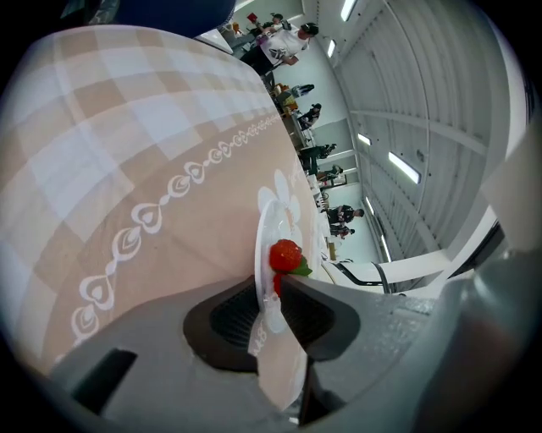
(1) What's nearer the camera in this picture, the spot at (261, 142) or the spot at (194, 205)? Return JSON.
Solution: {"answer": "spot at (194, 205)"}
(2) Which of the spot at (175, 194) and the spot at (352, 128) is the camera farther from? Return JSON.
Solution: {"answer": "spot at (352, 128)"}
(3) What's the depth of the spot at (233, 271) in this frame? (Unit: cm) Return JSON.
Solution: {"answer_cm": 11.1}
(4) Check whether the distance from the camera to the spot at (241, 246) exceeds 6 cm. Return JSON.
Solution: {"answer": true}
